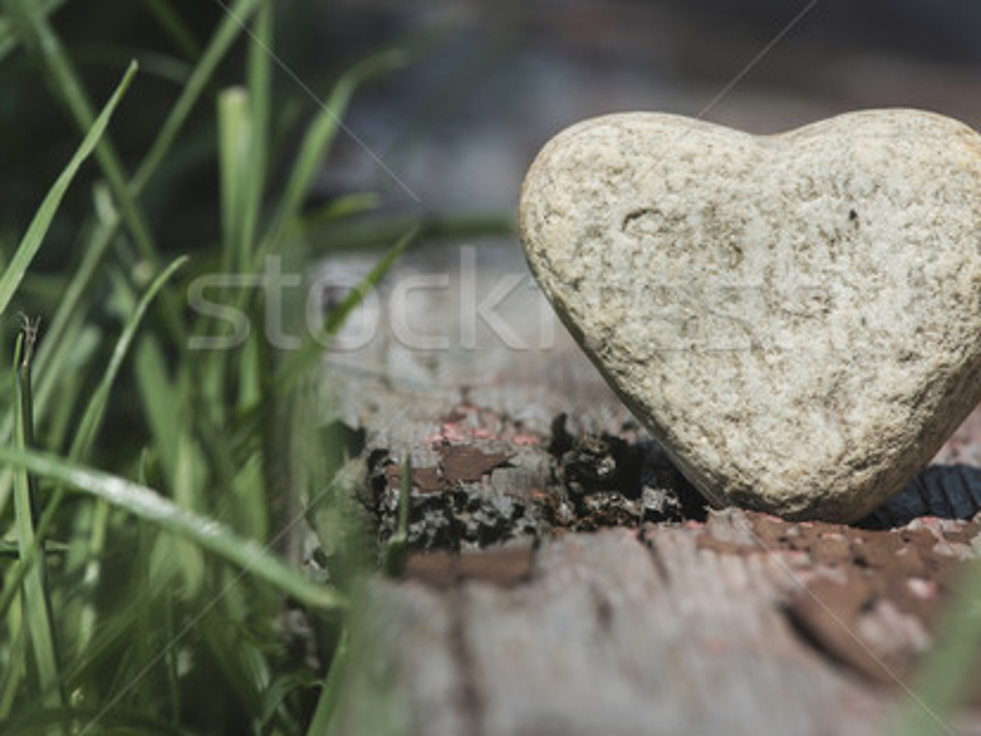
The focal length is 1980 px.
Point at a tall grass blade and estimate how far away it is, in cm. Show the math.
Pixel: (27, 530)
Endpoints: (27, 321), (46, 701)
Size in pixels = √((46 - 27)² + (701 - 321)²) = 380 px
Physical size ≈ 3.5 cm
Depth = focal length × physical size / size in pixels = 1980 × 3.5 / 380 = 18.2 cm
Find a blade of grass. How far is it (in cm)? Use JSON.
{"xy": [55, 70], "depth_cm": 23.6}
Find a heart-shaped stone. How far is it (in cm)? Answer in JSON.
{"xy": [787, 290], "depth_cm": 18.7}
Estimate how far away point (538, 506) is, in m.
0.191
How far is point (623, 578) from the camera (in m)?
0.174
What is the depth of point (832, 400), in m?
0.187
